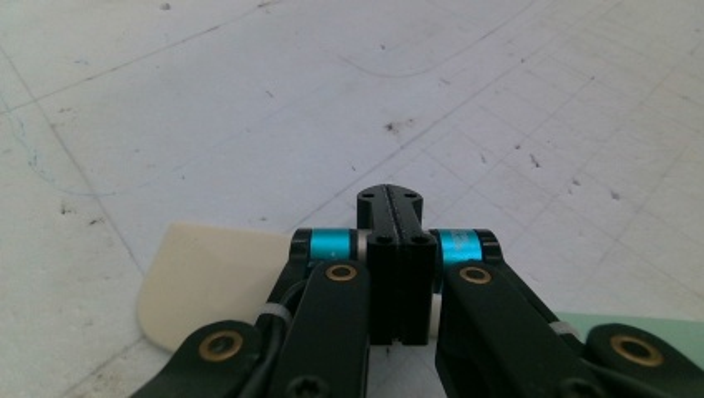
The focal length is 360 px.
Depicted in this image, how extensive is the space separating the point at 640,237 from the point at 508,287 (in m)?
0.09

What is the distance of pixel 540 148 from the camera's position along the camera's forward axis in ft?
0.49

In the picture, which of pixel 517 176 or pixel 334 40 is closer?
pixel 517 176

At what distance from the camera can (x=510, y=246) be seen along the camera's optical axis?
122 millimetres

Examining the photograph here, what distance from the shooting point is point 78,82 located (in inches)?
6.49

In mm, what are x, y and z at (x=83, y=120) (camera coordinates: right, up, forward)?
(-113, 33, 151)

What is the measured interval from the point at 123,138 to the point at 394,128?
11.1 centimetres

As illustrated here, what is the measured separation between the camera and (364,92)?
0.543ft

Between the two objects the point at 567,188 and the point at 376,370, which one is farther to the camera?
the point at 567,188

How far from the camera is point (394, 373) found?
9.8 centimetres

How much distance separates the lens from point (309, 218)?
126mm

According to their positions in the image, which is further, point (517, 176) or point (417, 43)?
point (417, 43)

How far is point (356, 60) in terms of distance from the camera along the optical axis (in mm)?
180

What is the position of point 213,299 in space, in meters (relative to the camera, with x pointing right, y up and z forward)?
(-0.042, -0.030, 0.109)

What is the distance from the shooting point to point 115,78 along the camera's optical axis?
0.17m

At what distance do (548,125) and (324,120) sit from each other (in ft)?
0.32

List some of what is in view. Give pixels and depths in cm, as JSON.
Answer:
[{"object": "cream blade", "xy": [208, 286], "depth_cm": 11.1}]

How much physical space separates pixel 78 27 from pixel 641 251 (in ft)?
0.91
